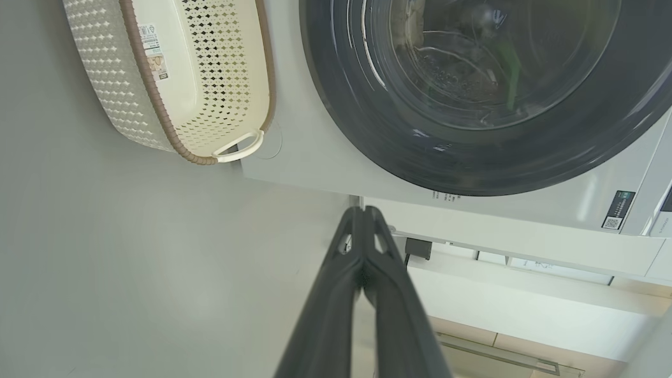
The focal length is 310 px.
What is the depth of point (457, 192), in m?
0.48
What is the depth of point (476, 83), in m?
0.47
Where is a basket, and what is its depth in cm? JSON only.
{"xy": [164, 9], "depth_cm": 47.2}
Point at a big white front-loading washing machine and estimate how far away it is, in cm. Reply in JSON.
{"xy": [521, 83], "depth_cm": 43.7}
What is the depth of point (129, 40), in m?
0.31
